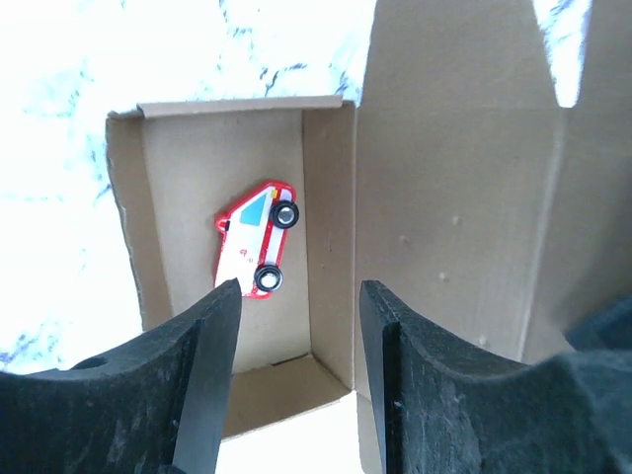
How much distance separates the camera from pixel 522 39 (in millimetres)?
132

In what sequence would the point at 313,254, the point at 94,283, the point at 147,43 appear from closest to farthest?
the point at 147,43
the point at 94,283
the point at 313,254

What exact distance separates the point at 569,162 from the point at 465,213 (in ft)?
0.14

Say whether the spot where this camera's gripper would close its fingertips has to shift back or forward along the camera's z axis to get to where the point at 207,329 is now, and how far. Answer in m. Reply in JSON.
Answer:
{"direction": "back", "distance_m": 0.051}

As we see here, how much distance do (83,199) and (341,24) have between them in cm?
17.2

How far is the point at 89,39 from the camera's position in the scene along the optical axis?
0.18m

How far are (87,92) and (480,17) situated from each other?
0.18 metres

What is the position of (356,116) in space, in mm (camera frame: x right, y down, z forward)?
(20, -62, 196)

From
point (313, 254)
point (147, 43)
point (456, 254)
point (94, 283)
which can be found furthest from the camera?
point (313, 254)

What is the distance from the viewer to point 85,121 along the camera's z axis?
0.19 meters

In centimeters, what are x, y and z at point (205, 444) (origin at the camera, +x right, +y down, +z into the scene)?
(-2.8, 5.2, 9.8)

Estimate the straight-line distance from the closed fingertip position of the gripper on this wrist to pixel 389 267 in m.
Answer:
0.07

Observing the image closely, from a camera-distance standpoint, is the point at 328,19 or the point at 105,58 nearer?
the point at 105,58

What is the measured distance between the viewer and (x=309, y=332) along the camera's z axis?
28.2 centimetres

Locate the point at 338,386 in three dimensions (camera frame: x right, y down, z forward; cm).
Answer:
(1.3, 9.6, 25.2)

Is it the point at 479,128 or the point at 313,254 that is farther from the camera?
the point at 313,254

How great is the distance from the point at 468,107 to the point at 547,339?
0.307 feet

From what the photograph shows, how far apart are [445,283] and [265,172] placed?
121mm

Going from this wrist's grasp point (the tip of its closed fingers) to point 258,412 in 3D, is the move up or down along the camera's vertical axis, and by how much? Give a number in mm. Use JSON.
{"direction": "down", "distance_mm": 86}

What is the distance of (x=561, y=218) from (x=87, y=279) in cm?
22.7

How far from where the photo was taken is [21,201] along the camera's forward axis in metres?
0.19

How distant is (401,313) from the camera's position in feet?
0.34

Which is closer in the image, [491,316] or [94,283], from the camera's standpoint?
[491,316]

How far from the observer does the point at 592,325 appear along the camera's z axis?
128mm

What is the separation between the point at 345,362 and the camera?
248 mm

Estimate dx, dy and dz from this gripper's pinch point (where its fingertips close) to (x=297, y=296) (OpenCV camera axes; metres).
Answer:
(-0.007, 0.022, 0.120)

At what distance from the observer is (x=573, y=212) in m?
0.13
